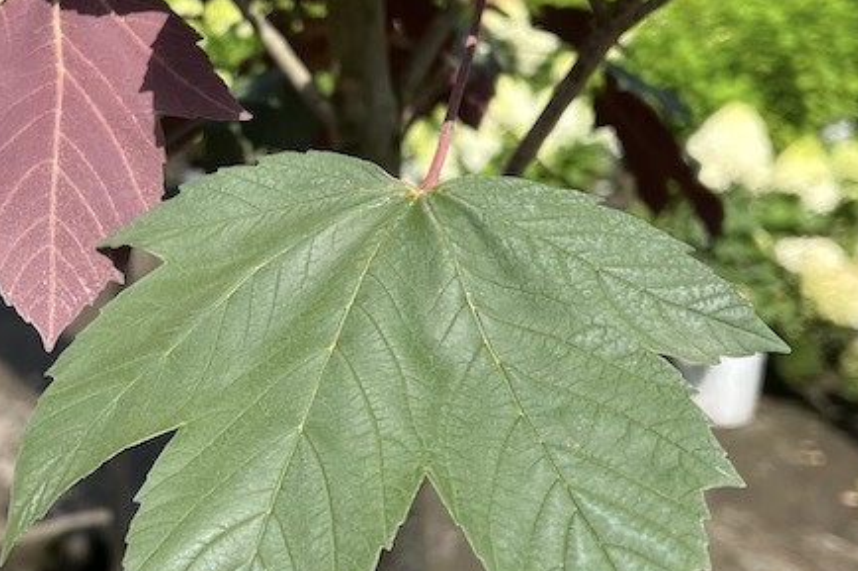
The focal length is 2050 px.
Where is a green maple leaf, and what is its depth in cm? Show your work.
Pixel: (388, 402)
Endpoints: (38, 407), (779, 342)
Apparent size = √((779 - 38)² + (407 - 342)²) = 744 px
True size ≈ 16.0 cm
Distance = focal length × true size / apparent size = 2050 × 16.0 / 744 = 44.1 cm
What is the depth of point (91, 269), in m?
0.466
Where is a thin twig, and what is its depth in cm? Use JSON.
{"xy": [467, 52], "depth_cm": 49.3}
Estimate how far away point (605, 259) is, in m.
0.448
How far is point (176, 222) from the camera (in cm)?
46.1
